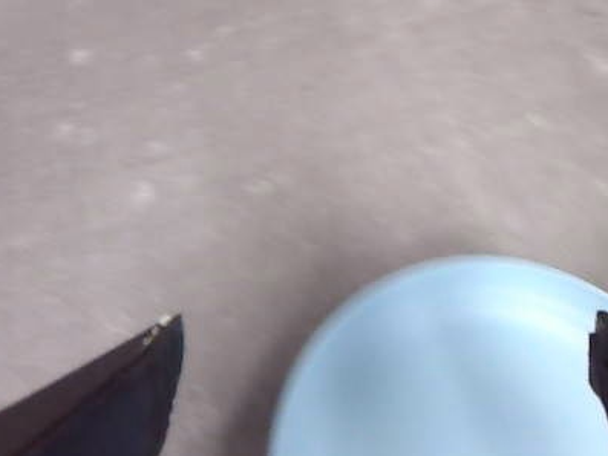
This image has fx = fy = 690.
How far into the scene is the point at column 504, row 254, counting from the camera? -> 38.9 centimeters
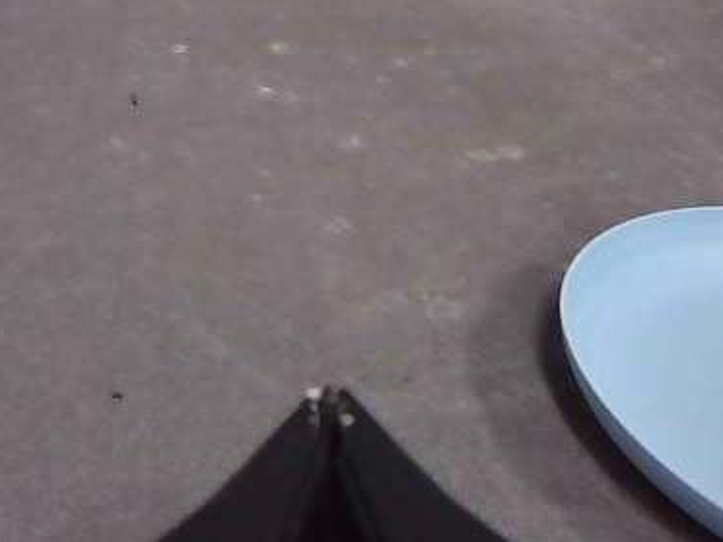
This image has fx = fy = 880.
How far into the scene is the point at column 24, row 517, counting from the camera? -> 25.2 centimeters
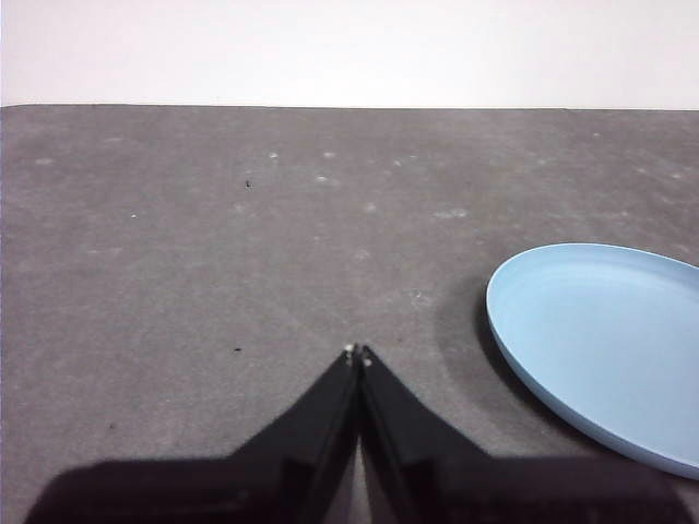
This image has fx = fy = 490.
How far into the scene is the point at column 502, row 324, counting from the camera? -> 31.3 centimeters
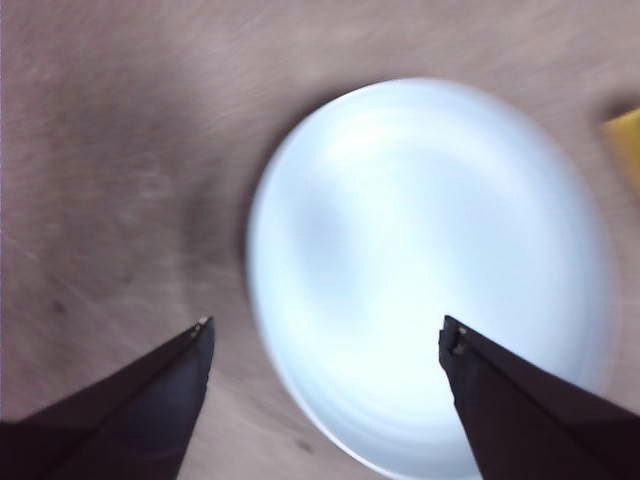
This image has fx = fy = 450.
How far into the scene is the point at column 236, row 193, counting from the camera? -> 22.2 centimeters
